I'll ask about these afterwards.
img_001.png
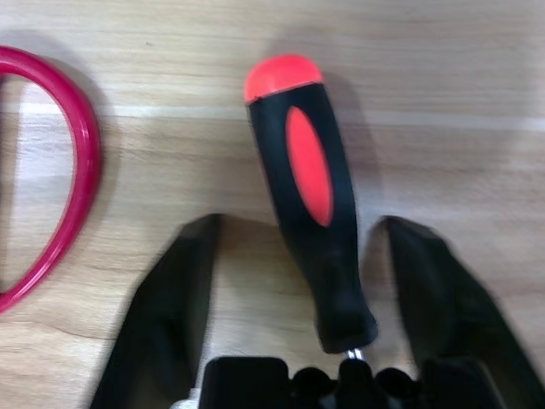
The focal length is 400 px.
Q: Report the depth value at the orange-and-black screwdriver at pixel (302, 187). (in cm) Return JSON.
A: {"result_cm": 10.5}
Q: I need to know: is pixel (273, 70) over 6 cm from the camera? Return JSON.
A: {"result": true}
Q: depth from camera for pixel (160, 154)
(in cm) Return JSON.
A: {"result_cm": 12.5}
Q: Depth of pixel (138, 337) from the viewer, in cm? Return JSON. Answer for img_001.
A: {"result_cm": 7.1}
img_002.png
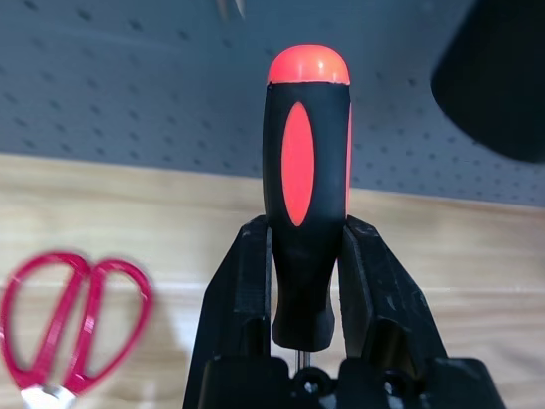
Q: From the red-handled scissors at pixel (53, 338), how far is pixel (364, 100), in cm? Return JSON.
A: {"result_cm": 25.6}
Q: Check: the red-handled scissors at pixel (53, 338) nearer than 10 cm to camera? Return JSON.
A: {"result": false}
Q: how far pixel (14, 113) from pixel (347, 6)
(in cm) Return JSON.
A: {"result_cm": 21.8}
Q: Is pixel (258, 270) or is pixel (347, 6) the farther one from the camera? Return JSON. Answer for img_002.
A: {"result": "pixel (347, 6)"}
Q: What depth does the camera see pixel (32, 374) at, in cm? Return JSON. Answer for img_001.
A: {"result_cm": 13.1}
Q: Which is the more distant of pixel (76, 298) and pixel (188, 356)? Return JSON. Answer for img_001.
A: {"result": "pixel (76, 298)"}
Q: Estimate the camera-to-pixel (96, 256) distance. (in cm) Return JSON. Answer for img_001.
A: {"result_cm": 12.8}
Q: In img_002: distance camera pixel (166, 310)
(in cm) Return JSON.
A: {"result_cm": 27.9}
